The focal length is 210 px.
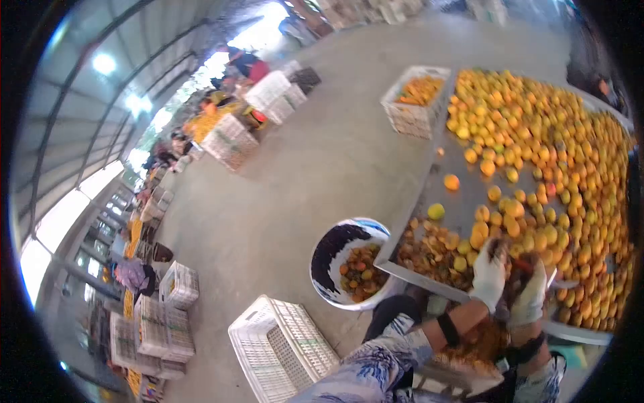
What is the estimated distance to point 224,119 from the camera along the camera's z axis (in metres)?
2.115

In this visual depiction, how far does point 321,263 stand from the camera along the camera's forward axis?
0.760 meters

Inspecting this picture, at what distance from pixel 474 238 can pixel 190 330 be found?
224.2cm

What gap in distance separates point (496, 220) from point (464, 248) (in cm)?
11.1

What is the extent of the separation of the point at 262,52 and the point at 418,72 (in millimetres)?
9712

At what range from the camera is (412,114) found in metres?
1.061

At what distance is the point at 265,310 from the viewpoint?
0.902 meters

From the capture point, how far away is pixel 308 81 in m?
2.465

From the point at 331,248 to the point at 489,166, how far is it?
63.9 cm

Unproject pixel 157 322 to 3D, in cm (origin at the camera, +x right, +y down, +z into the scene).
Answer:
(-160.4, 116.3, 112.7)

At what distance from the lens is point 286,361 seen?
2.848ft

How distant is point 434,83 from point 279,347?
1.923 m

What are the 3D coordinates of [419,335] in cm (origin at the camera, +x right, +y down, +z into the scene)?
(15.4, 23.5, 26.9)

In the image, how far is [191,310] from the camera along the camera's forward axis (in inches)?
56.21

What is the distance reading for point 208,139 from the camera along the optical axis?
2238 millimetres

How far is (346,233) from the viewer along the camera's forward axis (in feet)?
2.584

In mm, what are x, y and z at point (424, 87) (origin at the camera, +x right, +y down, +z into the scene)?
(640, -736, 1120)

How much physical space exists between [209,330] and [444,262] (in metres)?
1.874
